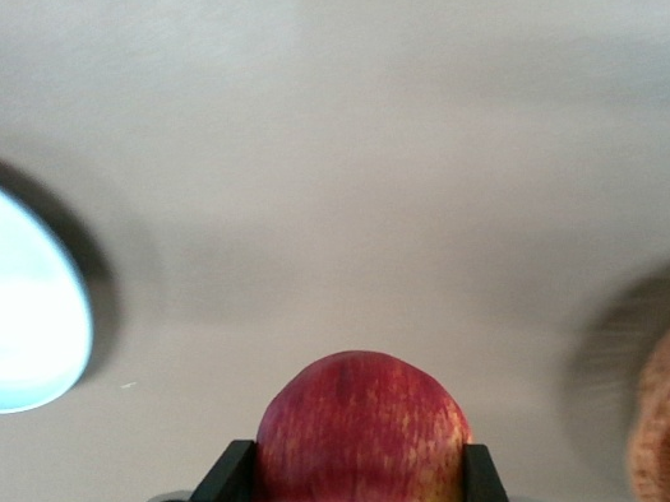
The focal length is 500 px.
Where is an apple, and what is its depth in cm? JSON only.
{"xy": [361, 440], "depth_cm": 13.6}
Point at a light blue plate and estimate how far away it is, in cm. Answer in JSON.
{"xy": [35, 319], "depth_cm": 35.9}
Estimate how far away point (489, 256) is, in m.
0.335
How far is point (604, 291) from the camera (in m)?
0.344
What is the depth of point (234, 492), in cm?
13.5
